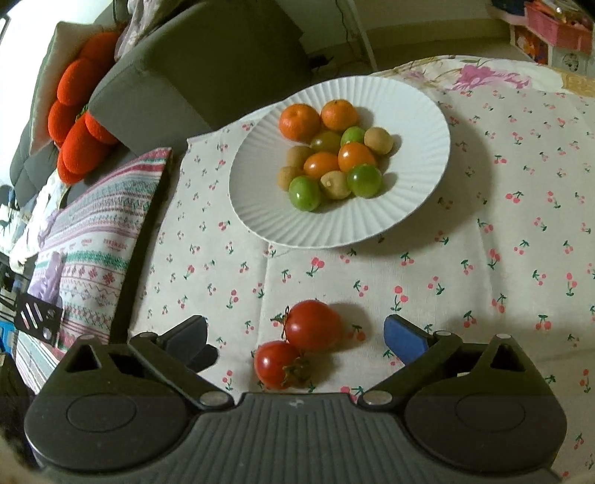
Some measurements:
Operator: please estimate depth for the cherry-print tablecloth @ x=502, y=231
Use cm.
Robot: about 18.3 centimeters
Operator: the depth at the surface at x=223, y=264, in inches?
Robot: about 11.2 inches
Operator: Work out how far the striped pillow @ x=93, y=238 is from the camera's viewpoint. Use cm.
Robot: about 32.9 centimeters
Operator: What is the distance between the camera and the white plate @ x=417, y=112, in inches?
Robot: about 8.5 inches
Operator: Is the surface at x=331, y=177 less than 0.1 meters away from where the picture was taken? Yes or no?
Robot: no
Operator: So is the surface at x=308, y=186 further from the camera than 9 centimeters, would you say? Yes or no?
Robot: yes
